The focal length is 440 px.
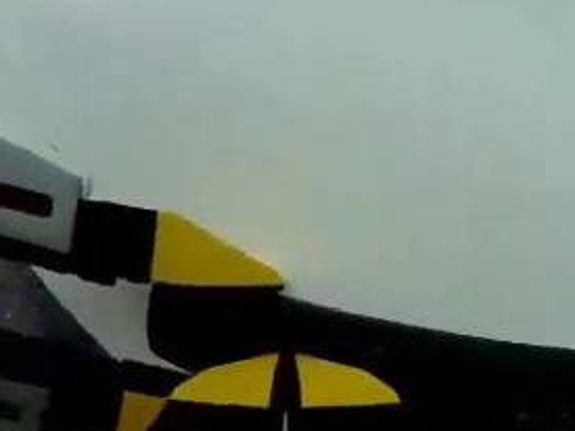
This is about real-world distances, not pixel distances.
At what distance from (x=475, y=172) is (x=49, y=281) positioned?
0.205m

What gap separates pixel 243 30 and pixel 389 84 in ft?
0.232

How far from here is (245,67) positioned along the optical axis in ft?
0.565

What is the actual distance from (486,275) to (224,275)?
0.081m

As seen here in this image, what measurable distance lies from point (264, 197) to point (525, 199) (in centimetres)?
9.0

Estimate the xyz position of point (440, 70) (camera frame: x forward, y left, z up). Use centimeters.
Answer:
(13.9, -5.3, 4.8)

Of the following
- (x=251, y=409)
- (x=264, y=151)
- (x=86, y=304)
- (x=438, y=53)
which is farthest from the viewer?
(x=86, y=304)

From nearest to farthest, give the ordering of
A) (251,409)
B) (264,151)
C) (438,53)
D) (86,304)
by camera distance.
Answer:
1. (251,409)
2. (438,53)
3. (264,151)
4. (86,304)

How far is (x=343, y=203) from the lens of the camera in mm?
148

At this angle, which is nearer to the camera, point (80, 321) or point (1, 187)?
point (1, 187)

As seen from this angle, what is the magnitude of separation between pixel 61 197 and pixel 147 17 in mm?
133

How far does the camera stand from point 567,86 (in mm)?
119

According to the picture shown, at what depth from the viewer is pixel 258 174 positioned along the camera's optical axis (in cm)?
16.3

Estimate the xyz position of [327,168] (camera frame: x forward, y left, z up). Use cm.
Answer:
(15.2, -1.4, 1.6)

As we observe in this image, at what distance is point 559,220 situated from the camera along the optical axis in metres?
0.118

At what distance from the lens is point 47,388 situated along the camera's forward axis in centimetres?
11.0

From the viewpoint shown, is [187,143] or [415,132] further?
[187,143]

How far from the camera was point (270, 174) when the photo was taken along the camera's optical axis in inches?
6.34

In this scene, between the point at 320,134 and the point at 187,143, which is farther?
the point at 187,143

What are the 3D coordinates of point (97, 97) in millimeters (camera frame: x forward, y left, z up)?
(210, 100, 59)

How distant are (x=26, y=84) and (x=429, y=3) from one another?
0.250m

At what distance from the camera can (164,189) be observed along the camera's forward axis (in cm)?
18.1

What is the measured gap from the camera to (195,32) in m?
0.187
